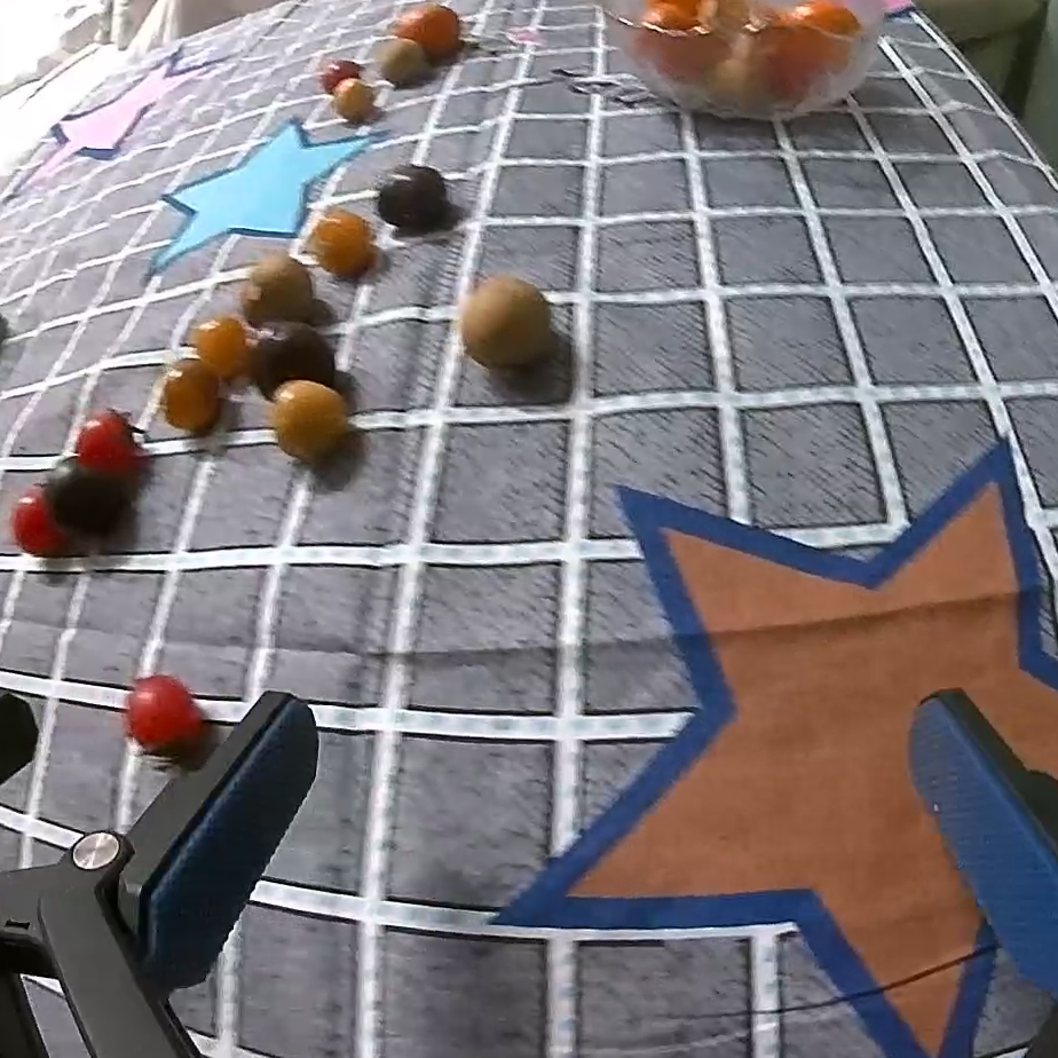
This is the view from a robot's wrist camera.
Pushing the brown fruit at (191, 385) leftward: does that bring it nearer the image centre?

No

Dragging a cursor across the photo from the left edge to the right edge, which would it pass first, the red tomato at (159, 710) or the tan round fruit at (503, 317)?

The red tomato

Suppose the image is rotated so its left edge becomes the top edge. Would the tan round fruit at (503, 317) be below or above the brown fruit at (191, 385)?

Below

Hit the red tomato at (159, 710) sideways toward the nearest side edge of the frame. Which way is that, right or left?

Left

